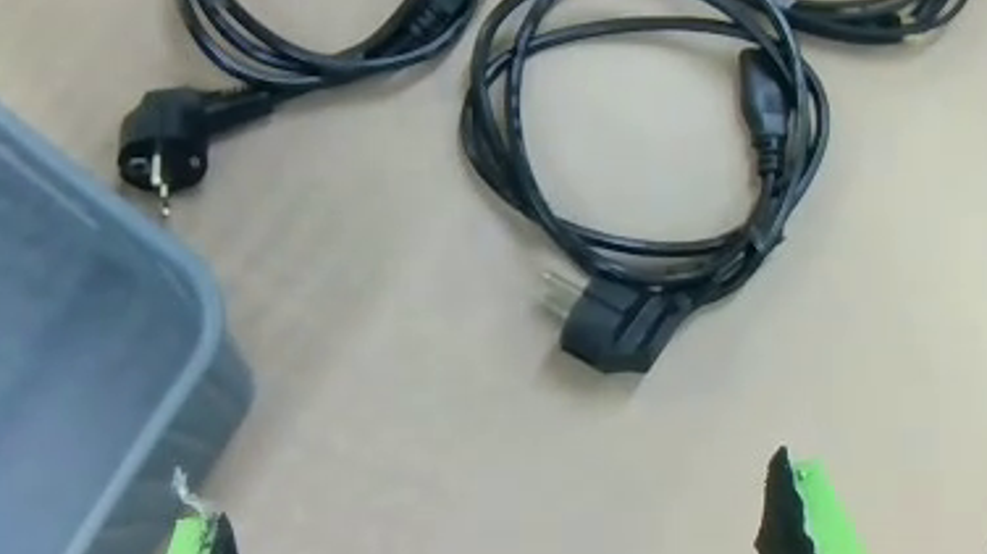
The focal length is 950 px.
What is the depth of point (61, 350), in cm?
36.3
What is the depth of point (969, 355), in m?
0.41
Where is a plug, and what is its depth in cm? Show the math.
Position in the image: (620, 326)
Edge pixels: (607, 370), (622, 285)
Apparent size = √((622 − 607)² + (370 − 285)²) = 86 px
Real size ≈ 3.3 cm
Depth = focal length × real size ÷ apparent size = 950 × 3.3 ÷ 86 = 36.5 cm
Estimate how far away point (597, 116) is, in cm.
41.4
